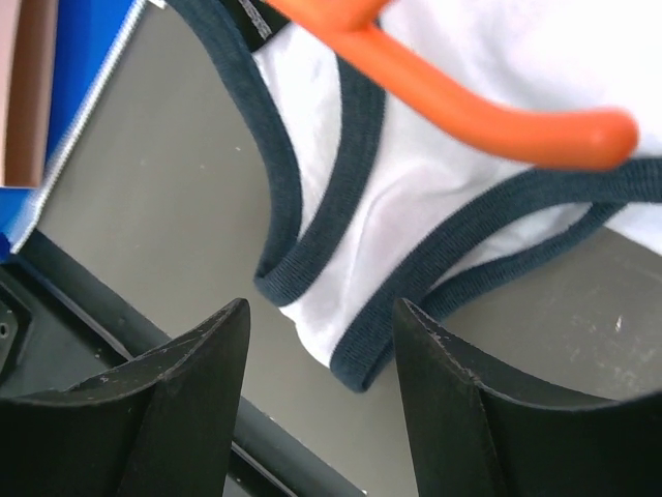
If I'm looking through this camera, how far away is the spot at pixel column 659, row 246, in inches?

Roughly 5.6 inches from the viewpoint.

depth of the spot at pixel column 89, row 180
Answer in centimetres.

24.2 centimetres, roughly.

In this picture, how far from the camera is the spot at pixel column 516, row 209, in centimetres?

The depth is 15.4 centimetres.

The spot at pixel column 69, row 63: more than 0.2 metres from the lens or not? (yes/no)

Yes.

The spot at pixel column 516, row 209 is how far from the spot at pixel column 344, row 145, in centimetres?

Roughly 7.4 centimetres.

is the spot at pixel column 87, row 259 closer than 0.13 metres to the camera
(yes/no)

No.

